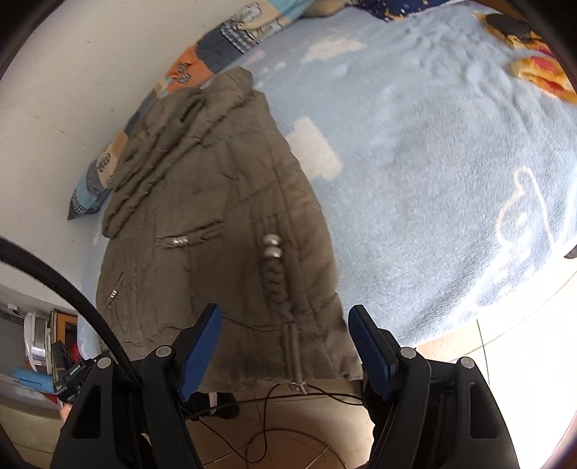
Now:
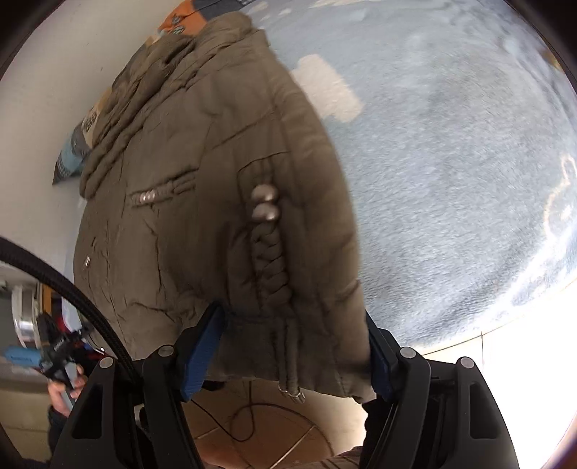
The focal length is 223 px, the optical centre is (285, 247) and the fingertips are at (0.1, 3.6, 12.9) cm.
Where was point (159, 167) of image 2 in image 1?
[189, 217]
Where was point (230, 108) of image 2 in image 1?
[244, 176]
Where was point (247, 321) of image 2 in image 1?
[261, 330]
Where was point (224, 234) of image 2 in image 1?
[243, 269]
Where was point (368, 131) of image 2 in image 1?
[346, 186]
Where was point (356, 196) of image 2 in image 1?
[338, 237]
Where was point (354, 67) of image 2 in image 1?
[337, 129]
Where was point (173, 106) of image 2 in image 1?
[194, 166]
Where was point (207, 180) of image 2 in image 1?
[232, 230]
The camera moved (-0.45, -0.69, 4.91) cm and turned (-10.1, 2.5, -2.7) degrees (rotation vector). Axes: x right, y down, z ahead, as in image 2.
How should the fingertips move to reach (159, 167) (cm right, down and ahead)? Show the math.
Same point in image 1: (189, 217)
Lens distortion: too large to triangulate
Depth by eye ≈ 15.9 cm
Right of the camera ≈ -10.8 cm
Down from the camera ≈ -6.8 cm
Offset = (right, down, depth) − fingertips = (-10.8, -6.8, 15.9) − (0.1, 3.6, 12.9) = (-10.9, -10.4, 3.0) cm
Is that point where the fingertips would close? no
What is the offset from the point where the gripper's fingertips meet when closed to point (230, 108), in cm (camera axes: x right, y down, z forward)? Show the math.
Same point in image 1: (244, 176)
Lens distortion: too large to triangulate
Depth by eye ≈ 12.1 cm
Right of the camera ≈ -3.6 cm
Down from the camera ≈ -8.9 cm
Offset = (right, down, depth) − fingertips = (-3.6, -8.9, 12.1) − (0.1, 3.6, 12.9) = (-3.7, -12.5, -0.8) cm
Is that point where the fingertips would close? no
